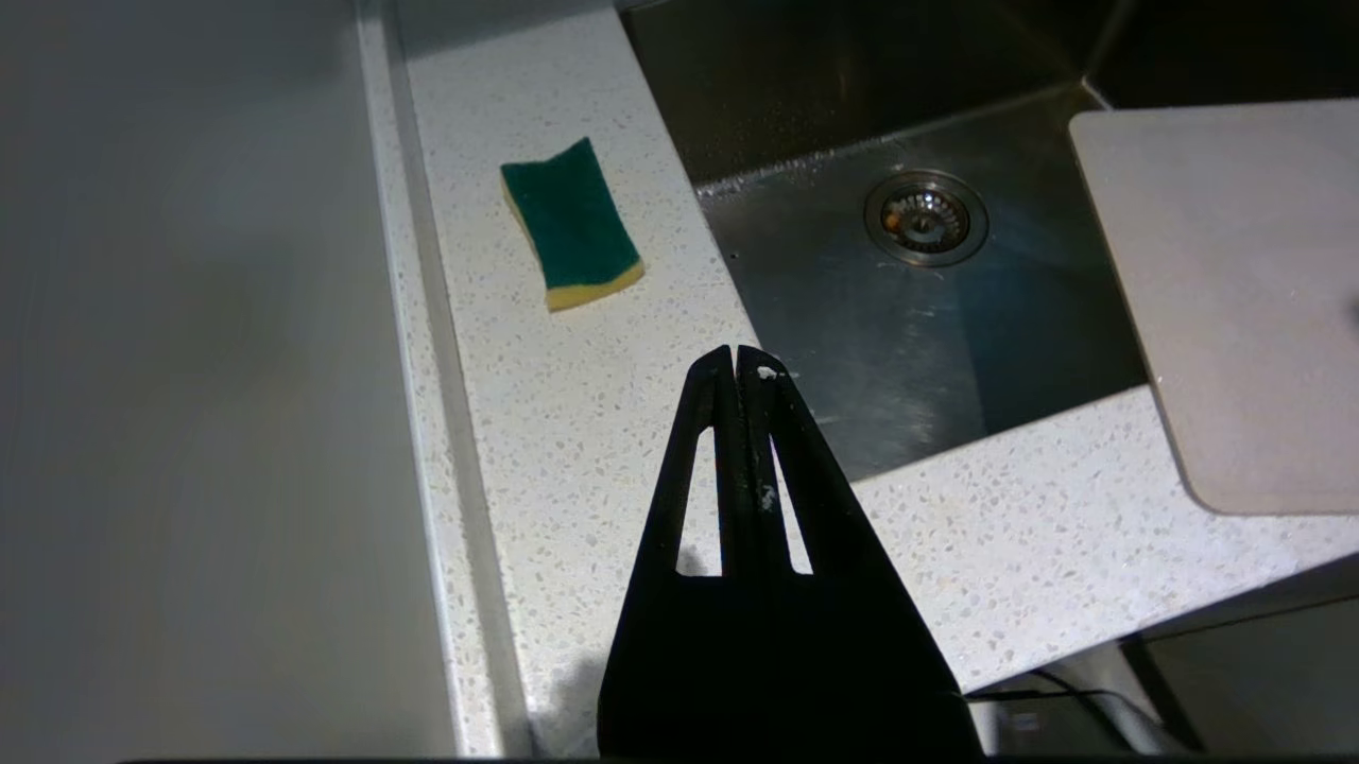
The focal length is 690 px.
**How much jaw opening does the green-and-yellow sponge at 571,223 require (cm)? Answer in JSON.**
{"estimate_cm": 5.1}

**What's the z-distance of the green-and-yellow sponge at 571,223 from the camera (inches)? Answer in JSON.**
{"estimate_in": 15.1}

